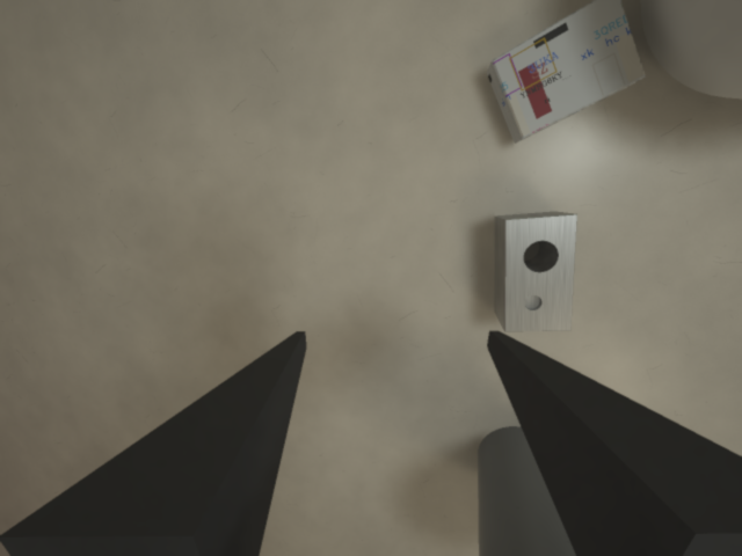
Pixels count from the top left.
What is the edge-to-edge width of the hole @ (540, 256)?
About 0.7 inches.
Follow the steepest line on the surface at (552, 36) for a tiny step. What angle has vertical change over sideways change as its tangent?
About 0 deg.
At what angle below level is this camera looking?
About 72 deg.
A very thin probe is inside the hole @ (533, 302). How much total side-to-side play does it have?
About 0.4 inches.
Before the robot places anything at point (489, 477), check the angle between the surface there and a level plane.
About 83 deg.
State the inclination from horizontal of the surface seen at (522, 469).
About 83 deg.
